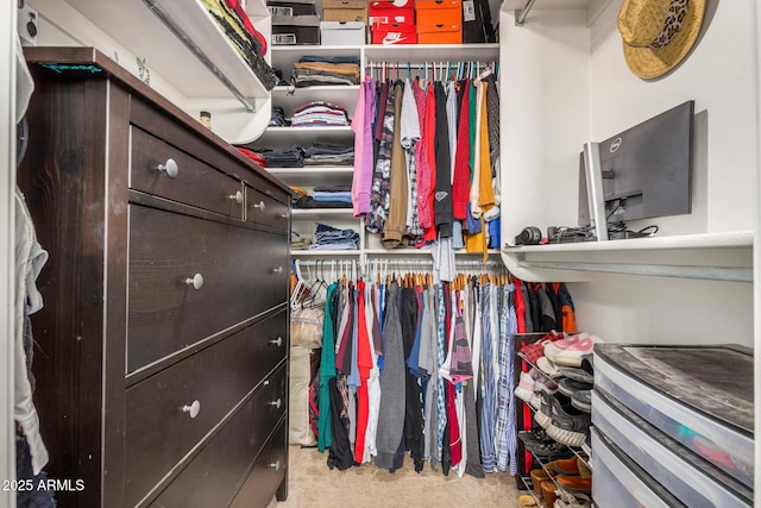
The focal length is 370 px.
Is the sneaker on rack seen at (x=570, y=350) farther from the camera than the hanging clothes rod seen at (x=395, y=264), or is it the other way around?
hanging clothes rod
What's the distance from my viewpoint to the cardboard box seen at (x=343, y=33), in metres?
1.81
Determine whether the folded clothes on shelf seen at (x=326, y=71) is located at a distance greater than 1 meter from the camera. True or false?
True
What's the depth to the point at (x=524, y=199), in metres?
1.66
